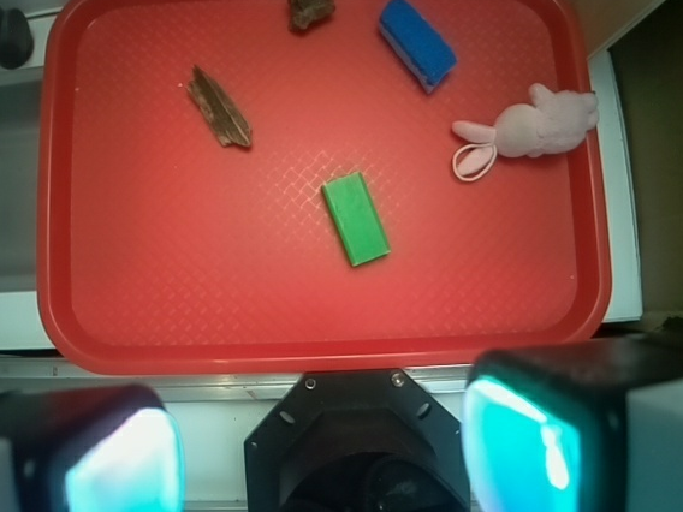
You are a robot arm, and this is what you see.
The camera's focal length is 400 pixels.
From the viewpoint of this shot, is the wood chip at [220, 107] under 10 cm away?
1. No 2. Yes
1.
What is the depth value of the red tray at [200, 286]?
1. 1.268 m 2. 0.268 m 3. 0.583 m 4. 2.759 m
2.
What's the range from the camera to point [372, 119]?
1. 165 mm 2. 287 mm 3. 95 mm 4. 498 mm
2.
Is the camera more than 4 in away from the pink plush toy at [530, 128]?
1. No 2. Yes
2.
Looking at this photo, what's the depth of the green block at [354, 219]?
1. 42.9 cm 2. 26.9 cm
2.
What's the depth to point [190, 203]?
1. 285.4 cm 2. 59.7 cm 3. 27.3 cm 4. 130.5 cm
3.
